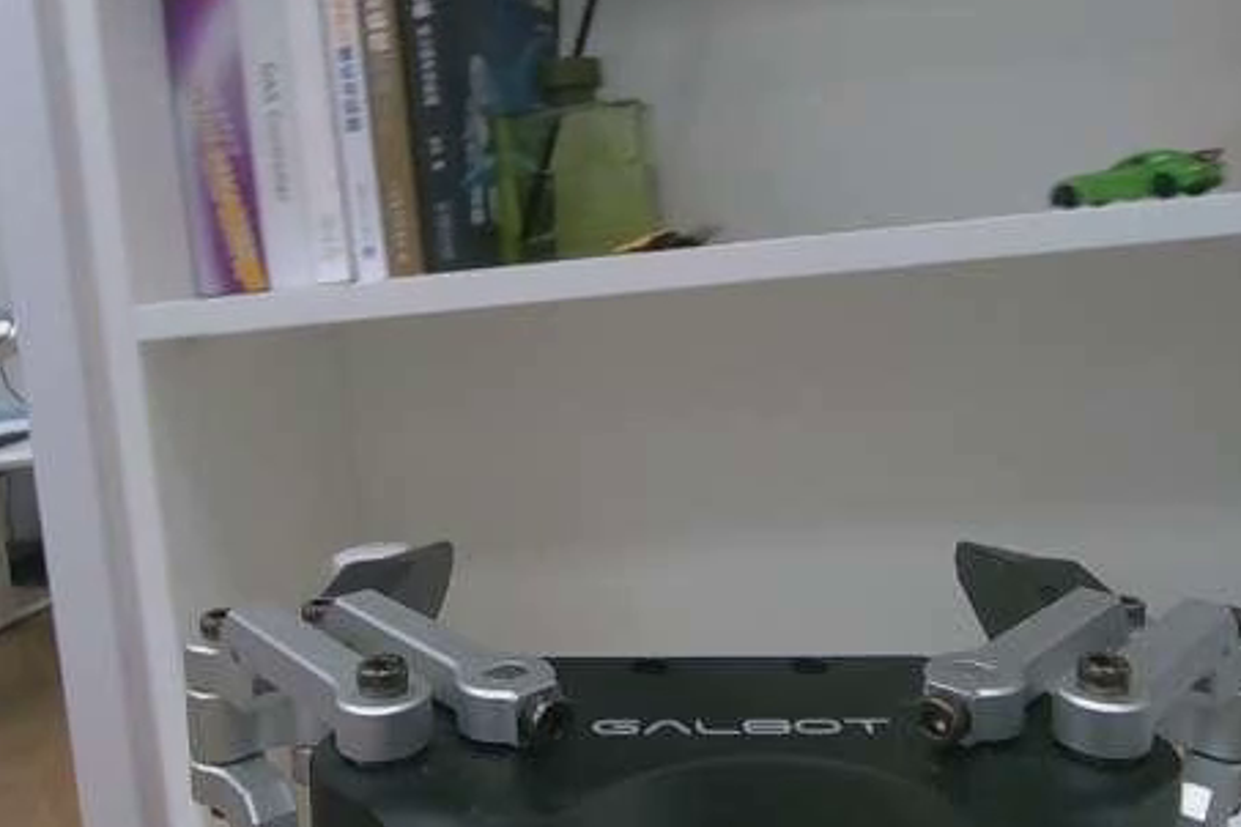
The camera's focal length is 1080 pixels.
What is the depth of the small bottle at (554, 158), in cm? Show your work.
True size: about 8.9 cm
Edge pixels: (497, 163), (650, 152)
Size in pixels = sqrt((650 - 497)^2 + (163 - 152)^2) = 153 px
Depth = focal length * true size / size in pixels = 1080 * 8.9 / 153 = 62.8 cm
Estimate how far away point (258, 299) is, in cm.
53.0
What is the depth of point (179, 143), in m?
0.592
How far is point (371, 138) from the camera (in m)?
0.570
